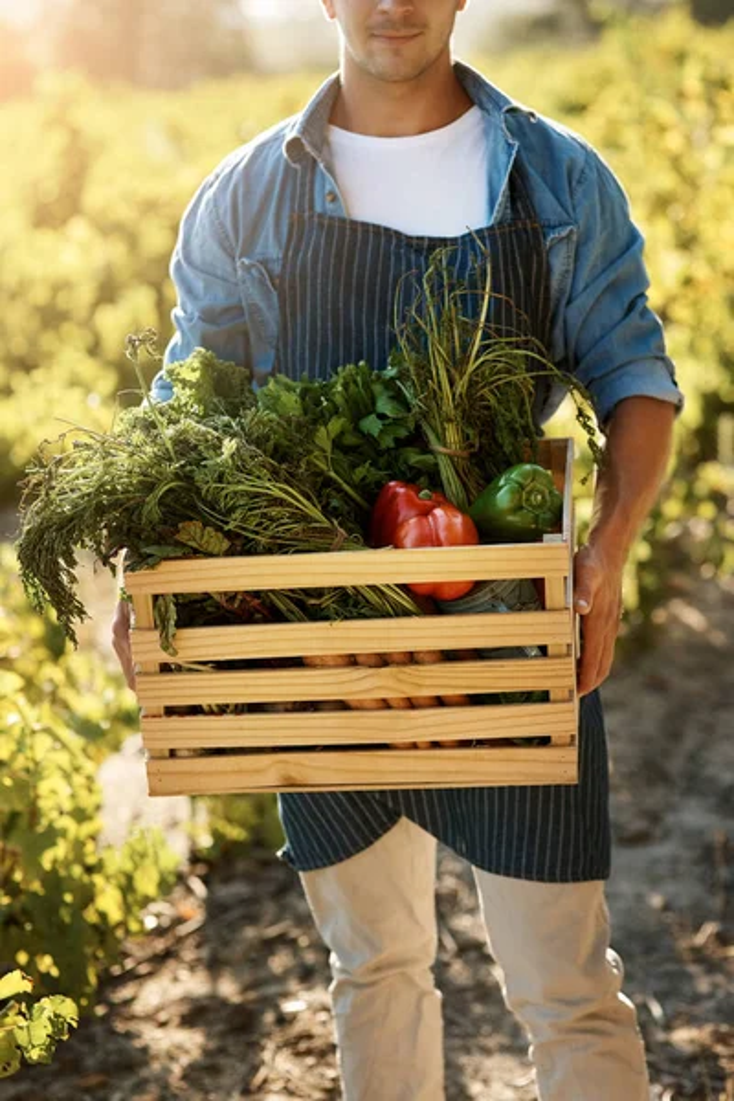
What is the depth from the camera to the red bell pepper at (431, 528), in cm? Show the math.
Edges: (425, 489), (425, 598)
True size parallel to the image plane ≈ 14.6 cm
Size in the image = 598 - 489 = 109 px
Focal length ≈ 1540 px
Distance from the camera = focal length * true size / size in the image = 1540 * 14.6 / 109 = 206.3 cm
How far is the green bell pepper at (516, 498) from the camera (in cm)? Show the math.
Edges: (471, 506), (562, 505)
True size parallel to the image plane ≈ 12.6 cm
Size in the image = sqrt((562 - 471)^2 + (506 - 505)^2) = 91 px
Distance from the camera = focal length * true size / size in the image = 1540 * 12.6 / 91 = 213.2 cm
